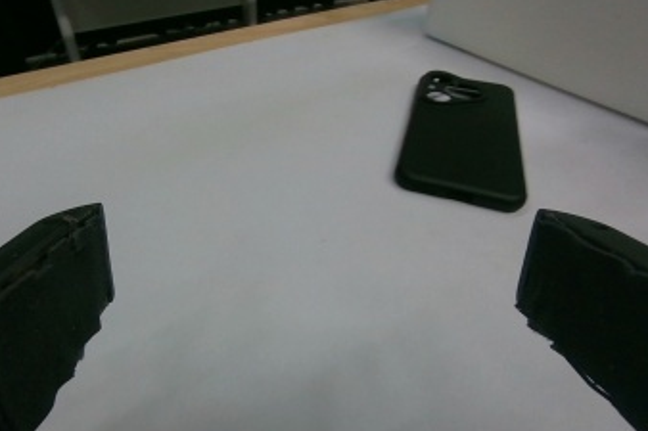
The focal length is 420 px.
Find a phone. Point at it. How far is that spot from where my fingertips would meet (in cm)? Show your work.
Where the fingertips would meet: pixel (311, 234), depth ≈ 11.4 cm
Phone: pixel (461, 165), depth ≈ 26.3 cm
Ahead = object depth − fingertip depth = 26.3 − 11.4 = 14.9 cm
Right of the fingertips ≈ 10.8 cm
Down from the fingertips ≈ -3.4 cm
Total distance = √(ahead² + right² + down²) = √(14.9² + 10.8² + (-3.4)²) = 18.7 cm
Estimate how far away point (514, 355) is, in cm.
17.7
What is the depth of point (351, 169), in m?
0.276
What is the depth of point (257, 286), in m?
0.203
